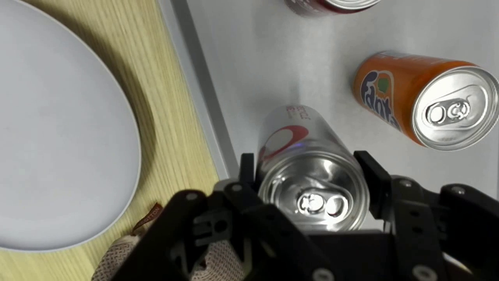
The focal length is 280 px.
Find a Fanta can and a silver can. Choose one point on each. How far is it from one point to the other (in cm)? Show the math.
Fanta can: at (429, 94), depth ≈ 17.2 cm
Silver can: at (310, 178), depth ≈ 13.7 cm
Difference in the image plane ≈ 9.1 cm
Depth difference = 17.2 - 13.7 = 3.5 cm
Total distance = sqrt(difference in the image plane^2 + depth difference^2) = sqrt(9.1^2 + 3.5^2) = 9.7 cm
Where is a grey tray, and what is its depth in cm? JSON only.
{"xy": [267, 59], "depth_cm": 26.1}
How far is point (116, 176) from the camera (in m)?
0.296
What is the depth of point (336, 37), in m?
0.255
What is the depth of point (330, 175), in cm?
13.6
